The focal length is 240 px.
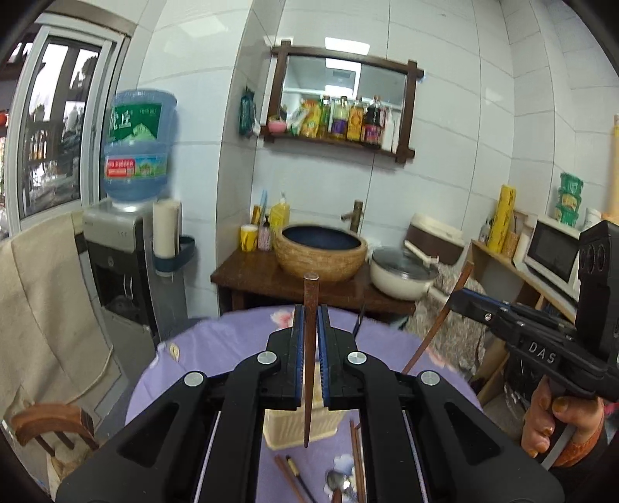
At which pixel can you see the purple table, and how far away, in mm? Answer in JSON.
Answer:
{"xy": [217, 348], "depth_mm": 503}

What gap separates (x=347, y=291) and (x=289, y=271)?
23.6 centimetres

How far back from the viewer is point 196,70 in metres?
0.63

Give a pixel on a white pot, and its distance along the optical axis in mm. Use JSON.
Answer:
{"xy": [402, 272], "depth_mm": 793}

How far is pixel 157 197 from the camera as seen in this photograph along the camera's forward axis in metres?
0.73

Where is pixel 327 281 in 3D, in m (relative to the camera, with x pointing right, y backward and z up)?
(0.069, -0.884, -0.118)

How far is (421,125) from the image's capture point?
100.3 centimetres

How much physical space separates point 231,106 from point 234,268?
627mm

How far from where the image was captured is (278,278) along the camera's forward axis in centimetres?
90.1

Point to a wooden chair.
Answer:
(50, 423)

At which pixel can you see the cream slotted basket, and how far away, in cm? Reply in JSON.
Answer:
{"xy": [298, 430], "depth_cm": 28.6}

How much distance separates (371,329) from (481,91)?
142.7 cm

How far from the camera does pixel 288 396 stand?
0.215ft

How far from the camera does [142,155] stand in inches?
22.49

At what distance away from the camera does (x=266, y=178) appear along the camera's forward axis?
1.17 m

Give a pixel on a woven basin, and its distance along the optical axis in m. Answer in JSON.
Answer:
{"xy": [320, 252], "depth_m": 0.818}

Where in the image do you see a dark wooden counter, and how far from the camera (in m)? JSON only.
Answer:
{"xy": [252, 271], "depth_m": 0.925}

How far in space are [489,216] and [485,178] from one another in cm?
23.3

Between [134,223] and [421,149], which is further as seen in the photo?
[421,149]

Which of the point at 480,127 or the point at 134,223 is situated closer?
the point at 134,223

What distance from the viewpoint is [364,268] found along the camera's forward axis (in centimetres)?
109.2

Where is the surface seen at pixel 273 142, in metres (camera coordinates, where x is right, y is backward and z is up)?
(-0.179, -1.102, 0.541)
